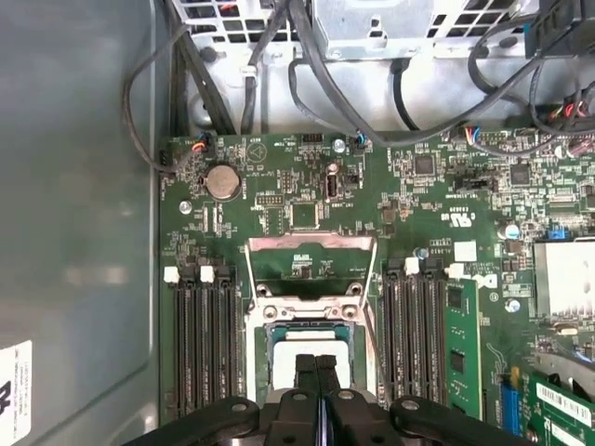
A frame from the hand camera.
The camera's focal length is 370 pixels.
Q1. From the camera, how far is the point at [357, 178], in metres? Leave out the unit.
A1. 0.218

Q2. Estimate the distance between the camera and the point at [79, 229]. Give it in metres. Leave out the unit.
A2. 0.149

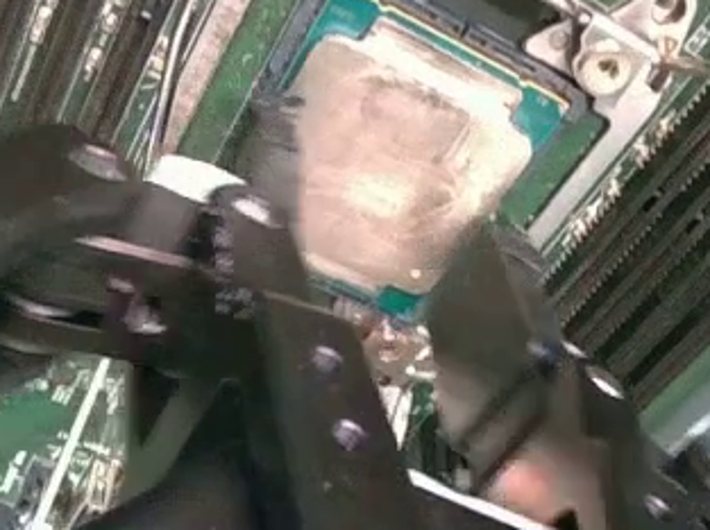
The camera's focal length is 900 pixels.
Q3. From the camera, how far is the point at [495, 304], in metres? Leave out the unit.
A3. 0.142

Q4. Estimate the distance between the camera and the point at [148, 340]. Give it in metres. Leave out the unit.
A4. 0.104

